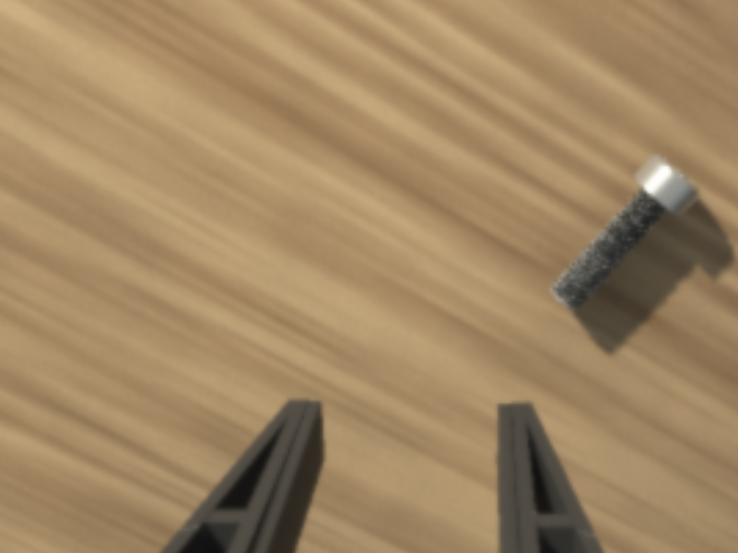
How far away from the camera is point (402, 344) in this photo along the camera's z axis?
17.2 centimetres

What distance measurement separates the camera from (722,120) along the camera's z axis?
0.142 m

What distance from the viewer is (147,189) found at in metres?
0.165

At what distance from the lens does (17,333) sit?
183 millimetres

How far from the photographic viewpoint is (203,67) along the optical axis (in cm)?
15.3

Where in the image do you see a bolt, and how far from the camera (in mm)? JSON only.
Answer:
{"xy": [626, 230], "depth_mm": 146}

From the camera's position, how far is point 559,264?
0.159 meters

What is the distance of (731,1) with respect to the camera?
0.437 feet

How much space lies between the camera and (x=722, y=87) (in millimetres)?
140
